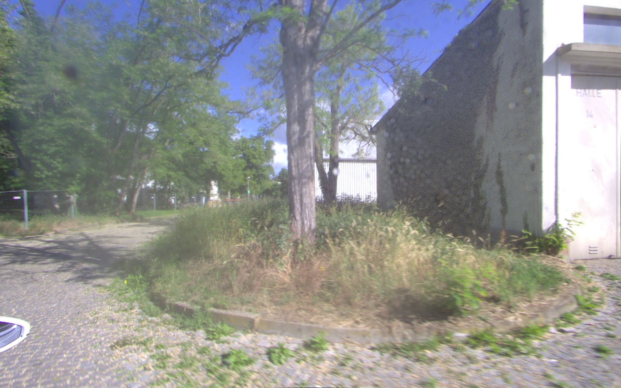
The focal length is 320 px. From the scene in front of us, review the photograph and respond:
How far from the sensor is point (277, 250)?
4.98 metres

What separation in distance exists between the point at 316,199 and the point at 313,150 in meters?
0.85

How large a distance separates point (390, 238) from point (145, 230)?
15069 millimetres

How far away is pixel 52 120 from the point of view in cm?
1643

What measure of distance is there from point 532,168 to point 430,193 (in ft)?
12.1

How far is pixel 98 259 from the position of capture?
8.45 m

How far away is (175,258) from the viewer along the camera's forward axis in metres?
6.57

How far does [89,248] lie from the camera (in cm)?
1024

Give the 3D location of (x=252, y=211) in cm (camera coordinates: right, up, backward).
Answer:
(-153, -30, -831)

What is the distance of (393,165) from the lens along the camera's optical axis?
13204 millimetres

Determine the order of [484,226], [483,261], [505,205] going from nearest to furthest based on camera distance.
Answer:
[483,261] → [505,205] → [484,226]

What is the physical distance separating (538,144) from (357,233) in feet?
13.2

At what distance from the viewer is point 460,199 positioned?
28.6 feet

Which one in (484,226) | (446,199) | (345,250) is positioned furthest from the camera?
(446,199)

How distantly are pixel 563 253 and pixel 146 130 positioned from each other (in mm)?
23974

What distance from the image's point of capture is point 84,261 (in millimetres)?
8151

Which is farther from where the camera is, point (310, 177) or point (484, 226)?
point (484, 226)

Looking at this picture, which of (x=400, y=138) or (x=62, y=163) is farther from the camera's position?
(x=62, y=163)

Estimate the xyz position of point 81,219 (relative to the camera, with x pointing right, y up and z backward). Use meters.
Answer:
(-13.33, -1.08, -18.46)

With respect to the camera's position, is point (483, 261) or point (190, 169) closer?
point (483, 261)

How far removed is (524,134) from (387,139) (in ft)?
24.6

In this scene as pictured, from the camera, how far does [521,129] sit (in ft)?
21.5

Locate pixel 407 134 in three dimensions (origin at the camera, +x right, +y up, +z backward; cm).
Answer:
(349, 226, -1144)
